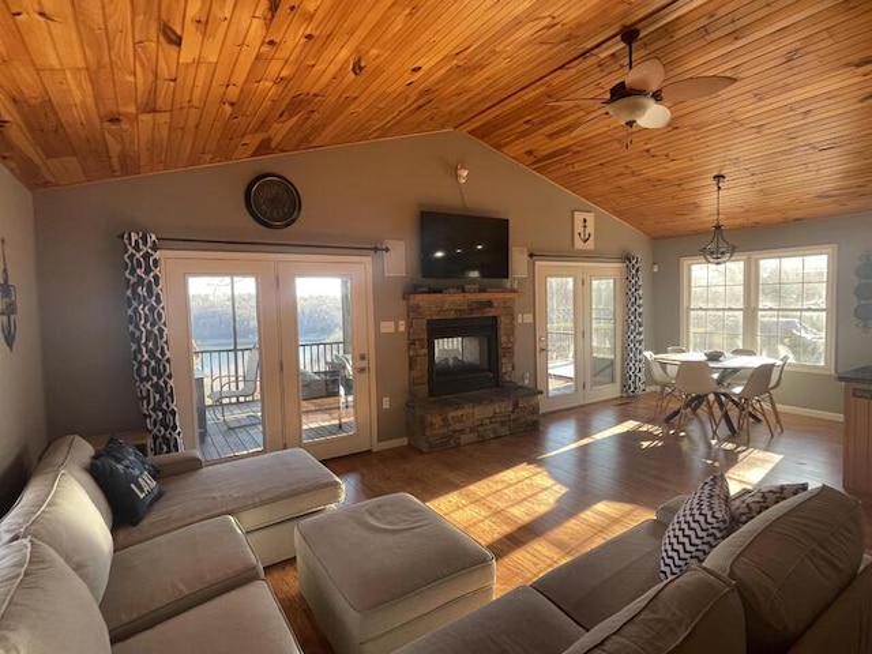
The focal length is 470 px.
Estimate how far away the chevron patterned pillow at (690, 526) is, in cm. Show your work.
Opposite edges: (730, 492), (659, 568)
Real size ≈ 36.1 cm
Size in the image = √((730 − 659)² + (568 − 492)²) = 104 px
Depth = focal length × real size / size in the image = 470 × 36.1 / 104 = 163.1 cm
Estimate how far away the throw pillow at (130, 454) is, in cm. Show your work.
Opposite edges: (97, 450), (159, 476)
Real size ≈ 39.1 cm
Size in the image = √((159 − 97)² + (476 − 450)²) = 67 px
Depth = focal length × real size / size in the image = 470 × 39.1 / 67 = 274.3 cm
